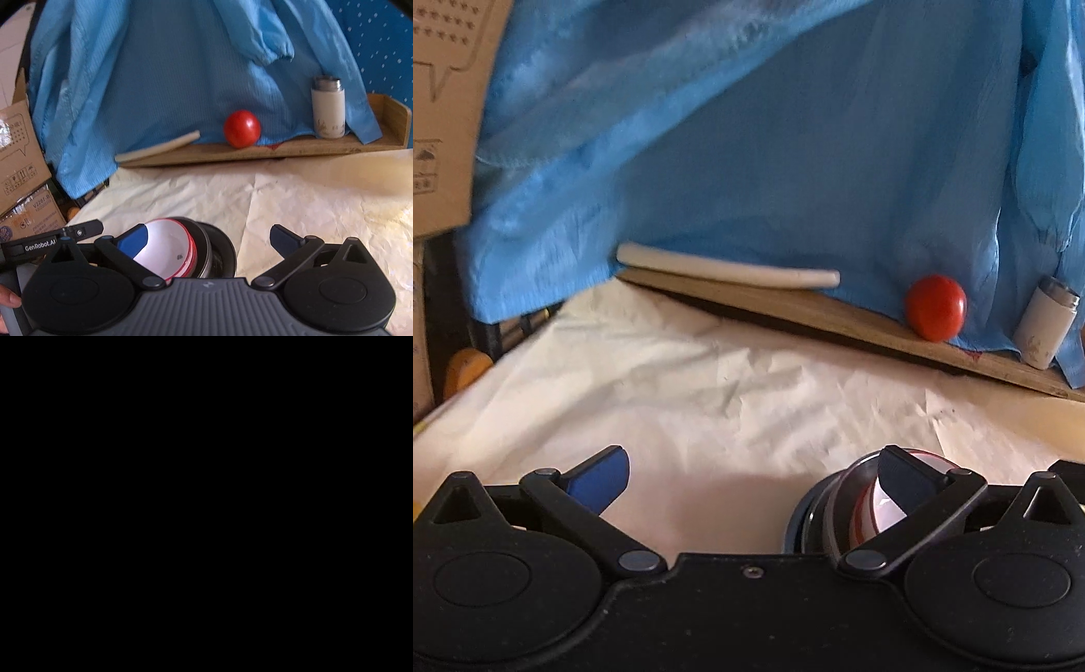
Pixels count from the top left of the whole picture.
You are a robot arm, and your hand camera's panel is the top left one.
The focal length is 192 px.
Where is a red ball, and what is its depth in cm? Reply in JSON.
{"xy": [241, 129], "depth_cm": 33.4}
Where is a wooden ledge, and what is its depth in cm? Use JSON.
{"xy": [310, 150], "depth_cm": 30.5}
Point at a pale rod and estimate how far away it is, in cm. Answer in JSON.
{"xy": [157, 150], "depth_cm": 43.8}
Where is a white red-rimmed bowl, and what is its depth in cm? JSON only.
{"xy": [168, 246], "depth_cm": 21.4}
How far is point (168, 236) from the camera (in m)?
0.222
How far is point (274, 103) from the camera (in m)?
0.344
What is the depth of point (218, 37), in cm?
26.3
